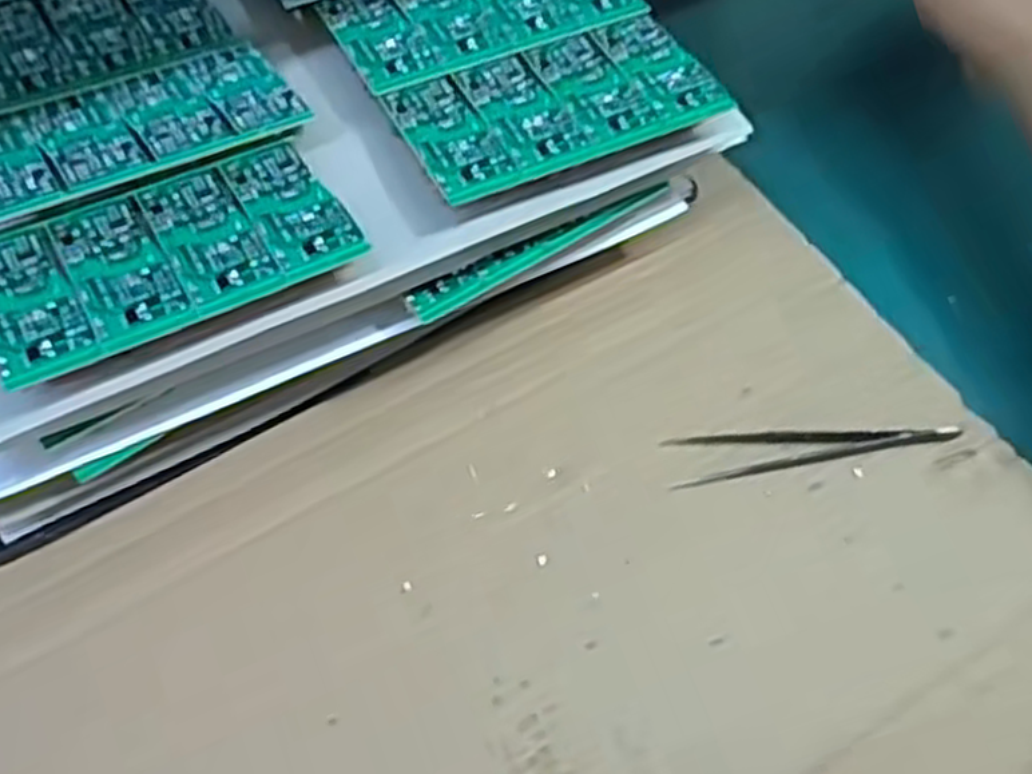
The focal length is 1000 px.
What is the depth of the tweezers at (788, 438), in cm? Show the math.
Edges: (663, 445), (962, 430)
Real size across the line of sight ~ 13.2 cm
Apparent size = sqrt((962 - 663)**2 + (445 - 430)**2) = 299 px
Depth = focal length * real size / apparent size = 1000 * 13.2 / 299 = 44.1 cm
